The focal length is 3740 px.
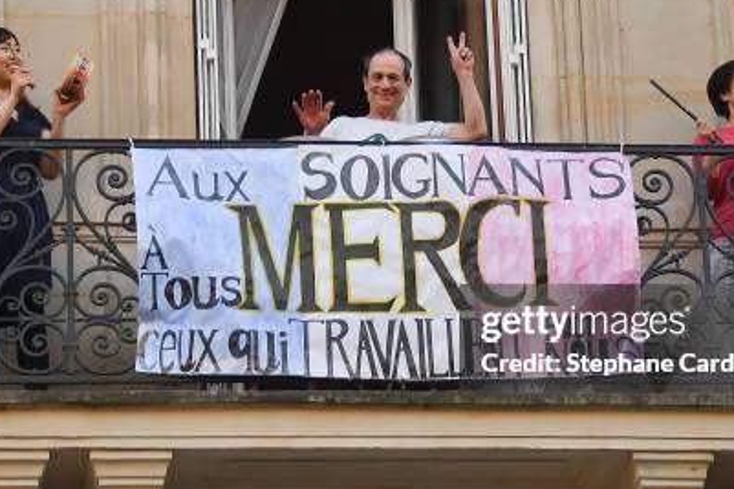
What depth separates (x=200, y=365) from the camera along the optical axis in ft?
46.5

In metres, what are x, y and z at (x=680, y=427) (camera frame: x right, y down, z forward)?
(1.17, 0.69, 14.06)

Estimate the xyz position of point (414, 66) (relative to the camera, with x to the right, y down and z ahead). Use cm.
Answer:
(21, -77, 1628)

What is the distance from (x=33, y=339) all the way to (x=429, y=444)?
61.9 inches

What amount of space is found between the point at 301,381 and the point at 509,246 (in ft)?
3.28

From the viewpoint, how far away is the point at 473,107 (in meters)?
14.9

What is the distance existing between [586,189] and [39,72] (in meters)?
2.38

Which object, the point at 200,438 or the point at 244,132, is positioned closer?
the point at 200,438

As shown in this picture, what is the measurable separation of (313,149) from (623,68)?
69.3 inches

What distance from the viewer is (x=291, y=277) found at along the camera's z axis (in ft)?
47.1

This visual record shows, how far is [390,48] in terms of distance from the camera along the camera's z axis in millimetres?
15986

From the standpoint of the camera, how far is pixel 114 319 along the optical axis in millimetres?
14282

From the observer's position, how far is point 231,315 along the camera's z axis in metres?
14.3

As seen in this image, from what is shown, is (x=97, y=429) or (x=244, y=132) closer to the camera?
(x=97, y=429)

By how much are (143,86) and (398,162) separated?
137 cm

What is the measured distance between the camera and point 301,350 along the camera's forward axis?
1424cm

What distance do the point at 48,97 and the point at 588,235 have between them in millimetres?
2358

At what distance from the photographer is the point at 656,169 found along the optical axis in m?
14.9

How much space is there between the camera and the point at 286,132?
1686 centimetres

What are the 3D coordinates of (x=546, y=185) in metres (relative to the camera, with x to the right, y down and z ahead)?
(0.70, -0.23, 14.66)
